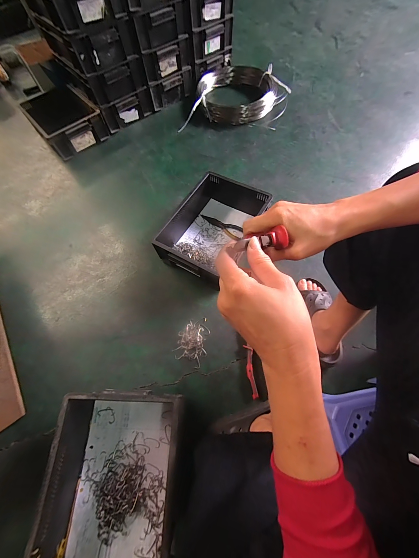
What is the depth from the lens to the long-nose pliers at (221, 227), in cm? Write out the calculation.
Edges: (200, 216), (242, 230)
Actual size parallel to the image plane ≈ 15.6 cm
Size in the image = sqrt((242 - 200)^2 + (230 - 216)^2) = 44 px
Focal length ≈ 220 px
Distance = focal length * actual size / size in the image = 220 * 15.6 / 44 = 78.0 cm
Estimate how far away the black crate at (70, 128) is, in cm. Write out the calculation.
Edges: (49, 89), (82, 151)
Actual size parallel to the image plane ≈ 31.9 cm
Size in the image = sqrt((82 - 49)^2 + (151 - 89)^2) = 70 px
Distance = focal length * actual size / size in the image = 220 * 31.9 / 70 = 100.3 cm
